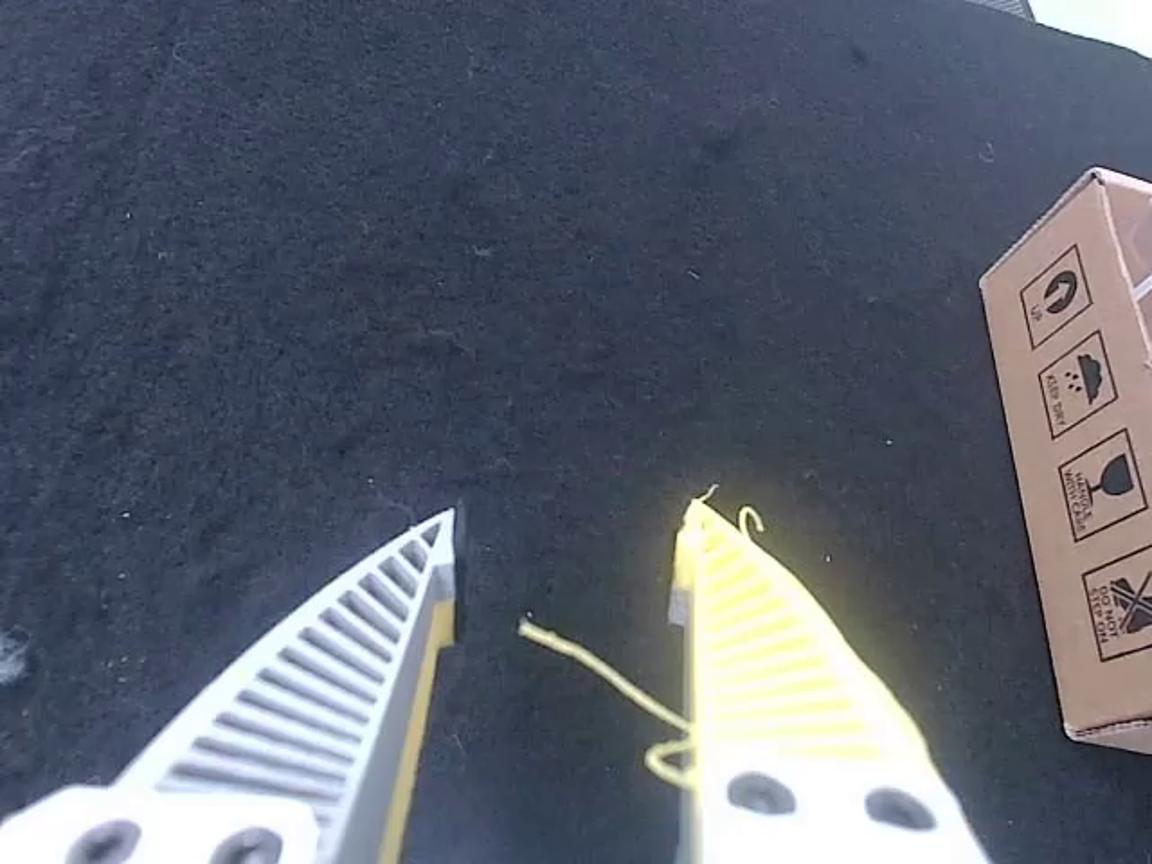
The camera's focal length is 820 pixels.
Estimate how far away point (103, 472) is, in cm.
18.5
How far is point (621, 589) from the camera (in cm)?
20.0
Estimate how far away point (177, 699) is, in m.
0.17
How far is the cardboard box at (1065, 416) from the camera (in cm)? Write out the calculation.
Real size ~ 15.3 cm
Endpoints: (1065, 191), (1065, 731)
Size in the image = 731 - 191 = 540 px
Distance from the camera = focal length * real size / size in the image = 820 * 15.3 / 540 = 23.2 cm
